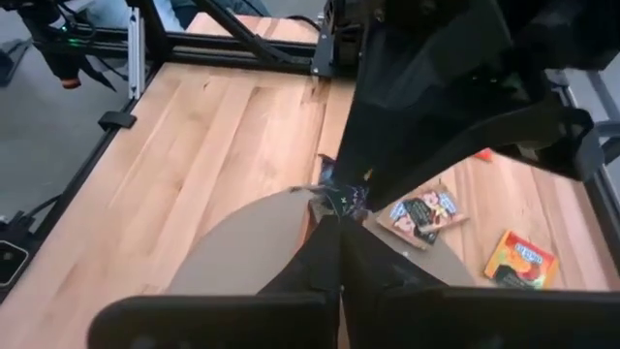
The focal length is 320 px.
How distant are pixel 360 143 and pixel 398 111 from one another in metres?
0.018

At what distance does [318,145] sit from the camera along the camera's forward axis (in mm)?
493

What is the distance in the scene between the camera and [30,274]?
384mm

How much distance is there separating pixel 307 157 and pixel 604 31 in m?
0.383

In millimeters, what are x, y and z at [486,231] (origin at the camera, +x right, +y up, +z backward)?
(234, -72, -407)

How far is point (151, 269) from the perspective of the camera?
38.5cm

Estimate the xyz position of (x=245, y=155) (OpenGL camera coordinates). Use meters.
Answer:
(-0.095, 0.032, -0.484)

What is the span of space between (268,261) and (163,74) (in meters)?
0.431

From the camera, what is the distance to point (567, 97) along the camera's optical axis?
1.709ft

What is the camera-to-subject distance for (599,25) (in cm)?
11.1

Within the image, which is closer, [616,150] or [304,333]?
[304,333]

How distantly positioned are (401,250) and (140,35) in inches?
21.92

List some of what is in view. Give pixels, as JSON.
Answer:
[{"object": "blue packet", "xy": [340, 202]}]

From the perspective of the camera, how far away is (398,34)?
121 millimetres

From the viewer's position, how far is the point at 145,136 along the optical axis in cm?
51.1

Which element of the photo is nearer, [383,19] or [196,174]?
[383,19]

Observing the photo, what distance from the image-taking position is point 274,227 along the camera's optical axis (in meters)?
0.415
